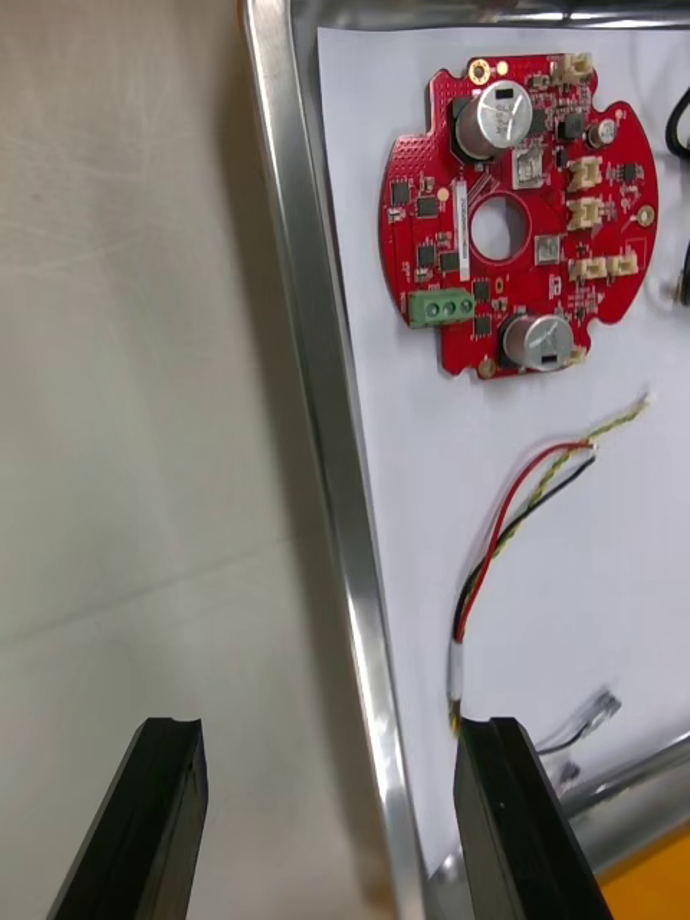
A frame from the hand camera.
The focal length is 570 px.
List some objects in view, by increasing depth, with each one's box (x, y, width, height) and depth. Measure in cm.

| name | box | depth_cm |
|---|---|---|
| red circuit board | [380, 55, 278, 323] | 18.0 |
| black cable | [453, 456, 144, 181] | 21.2 |
| white paper sheet | [319, 29, 371, 842] | 23.7 |
| black cable | [536, 720, 55, 36] | 25.7 |
| metal tray | [243, 0, 447, 920] | 26.9 |

